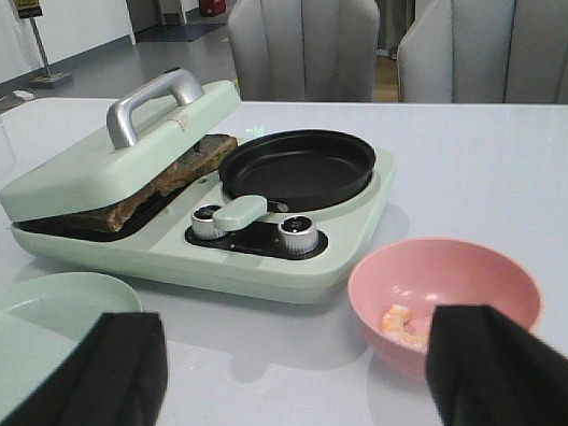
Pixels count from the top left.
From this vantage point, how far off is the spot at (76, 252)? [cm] about 50.4 centimetres
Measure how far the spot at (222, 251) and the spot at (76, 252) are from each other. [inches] about 6.0 inches
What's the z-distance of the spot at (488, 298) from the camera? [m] about 0.412 metres
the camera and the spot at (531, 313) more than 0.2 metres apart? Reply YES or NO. YES
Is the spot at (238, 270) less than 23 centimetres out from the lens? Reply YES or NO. NO
